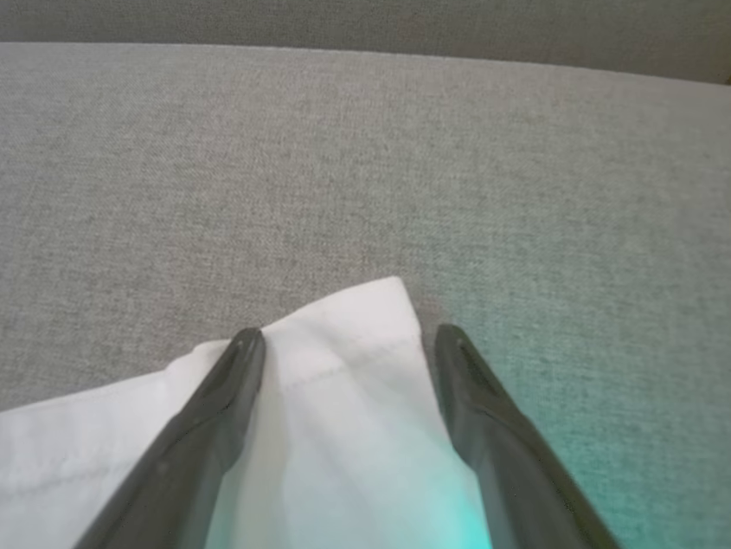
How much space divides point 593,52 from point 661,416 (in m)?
0.256

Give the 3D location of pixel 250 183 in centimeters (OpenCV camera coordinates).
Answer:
(-3.2, -2.5, 11.8)

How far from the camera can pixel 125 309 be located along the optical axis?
10.0cm

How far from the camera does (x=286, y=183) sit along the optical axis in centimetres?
11.8

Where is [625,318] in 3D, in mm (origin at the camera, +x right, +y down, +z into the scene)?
(60, 10, 101)

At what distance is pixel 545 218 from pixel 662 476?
64mm

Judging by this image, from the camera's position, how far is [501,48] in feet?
0.892

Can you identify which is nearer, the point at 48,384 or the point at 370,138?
the point at 48,384

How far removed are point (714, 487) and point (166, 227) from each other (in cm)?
13.8

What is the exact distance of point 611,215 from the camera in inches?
4.50

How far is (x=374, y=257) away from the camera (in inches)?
4.20

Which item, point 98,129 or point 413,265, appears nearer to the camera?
point 413,265

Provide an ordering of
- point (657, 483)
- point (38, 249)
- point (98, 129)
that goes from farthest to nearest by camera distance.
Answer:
point (98, 129) > point (38, 249) > point (657, 483)

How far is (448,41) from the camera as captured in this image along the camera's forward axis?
0.894ft

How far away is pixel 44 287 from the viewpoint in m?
0.102

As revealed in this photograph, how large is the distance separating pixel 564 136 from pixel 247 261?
0.097m

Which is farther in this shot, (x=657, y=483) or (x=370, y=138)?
(x=370, y=138)

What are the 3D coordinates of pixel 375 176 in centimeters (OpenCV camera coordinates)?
(0.3, -2.7, 12.0)

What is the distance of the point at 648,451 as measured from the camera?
88mm

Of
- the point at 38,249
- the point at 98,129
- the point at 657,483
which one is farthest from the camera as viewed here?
the point at 98,129

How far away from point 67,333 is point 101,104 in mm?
78

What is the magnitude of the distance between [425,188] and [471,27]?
0.197 meters

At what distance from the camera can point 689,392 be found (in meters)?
0.093
